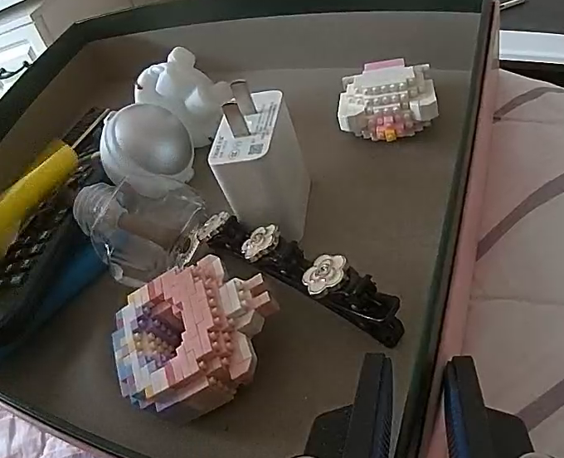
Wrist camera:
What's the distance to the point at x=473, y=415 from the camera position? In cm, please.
8.4 cm
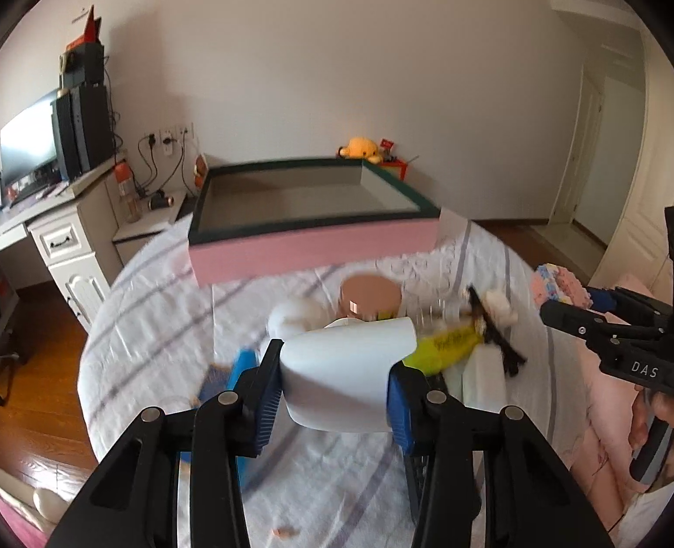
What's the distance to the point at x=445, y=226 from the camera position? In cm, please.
38.7 cm
